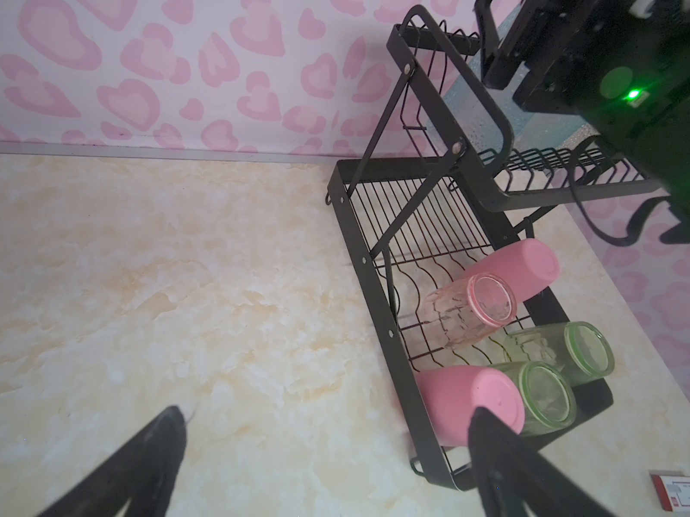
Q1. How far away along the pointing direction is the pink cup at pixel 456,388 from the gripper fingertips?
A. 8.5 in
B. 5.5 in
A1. B

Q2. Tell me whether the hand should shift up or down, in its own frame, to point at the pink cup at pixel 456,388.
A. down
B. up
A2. A

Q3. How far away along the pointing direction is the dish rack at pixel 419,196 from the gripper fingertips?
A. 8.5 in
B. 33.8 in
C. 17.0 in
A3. A

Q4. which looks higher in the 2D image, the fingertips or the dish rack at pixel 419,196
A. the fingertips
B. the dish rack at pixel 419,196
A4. B

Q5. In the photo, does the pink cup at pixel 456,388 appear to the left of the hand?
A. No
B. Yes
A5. A

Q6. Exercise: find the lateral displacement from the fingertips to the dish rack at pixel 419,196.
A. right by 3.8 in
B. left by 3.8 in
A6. A

